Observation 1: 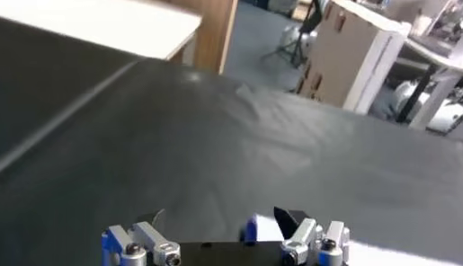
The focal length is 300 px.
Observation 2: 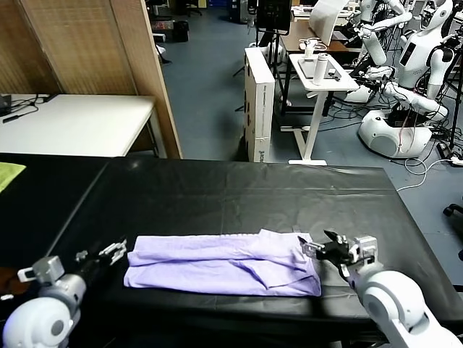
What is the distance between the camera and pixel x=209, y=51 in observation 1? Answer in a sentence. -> Measured from the camera, pixel x=209, y=51 in observation 1 is 1157 millimetres away.
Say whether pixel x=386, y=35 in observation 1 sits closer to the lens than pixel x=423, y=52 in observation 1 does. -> yes
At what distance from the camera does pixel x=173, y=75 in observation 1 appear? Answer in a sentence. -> From where the picture was taken, pixel x=173, y=75 in observation 1 is about 592 millimetres away.
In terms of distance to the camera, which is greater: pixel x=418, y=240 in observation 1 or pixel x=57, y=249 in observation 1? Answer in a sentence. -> Comparing pixel x=418, y=240 in observation 1 with pixel x=57, y=249 in observation 1, the object at greater depth is pixel x=418, y=240 in observation 1.
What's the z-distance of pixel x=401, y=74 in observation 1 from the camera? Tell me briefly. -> Pixel x=401, y=74 in observation 1 sits 3691 millimetres from the camera.
